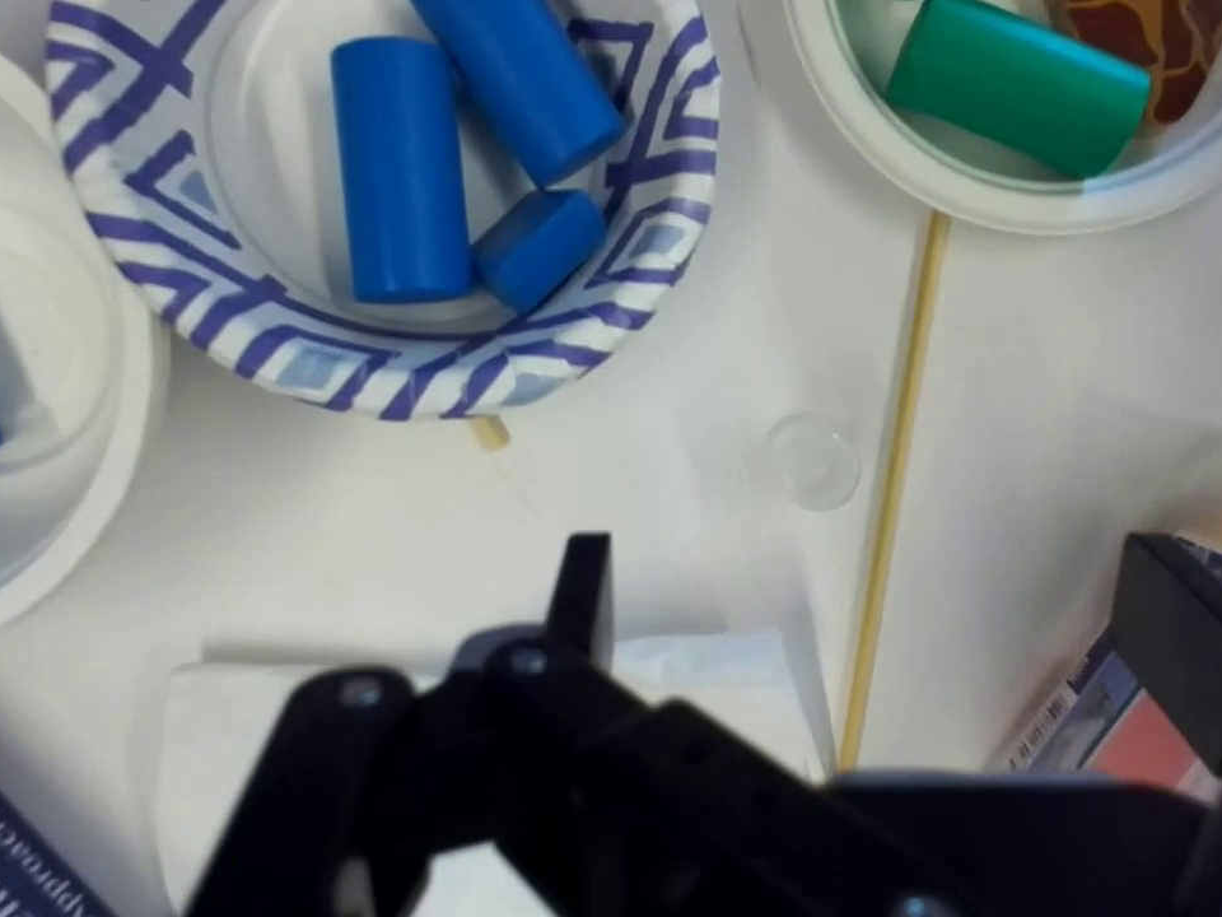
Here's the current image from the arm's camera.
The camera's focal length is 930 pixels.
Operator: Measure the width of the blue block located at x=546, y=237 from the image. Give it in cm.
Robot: It measures about 3.4 cm.
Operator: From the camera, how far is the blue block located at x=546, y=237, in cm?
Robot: Somewhere near 23.3 cm.
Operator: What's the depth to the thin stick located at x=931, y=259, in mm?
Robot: It's about 275 mm away.
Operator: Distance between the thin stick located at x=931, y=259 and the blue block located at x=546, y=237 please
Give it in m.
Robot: Approximately 0.115 m.
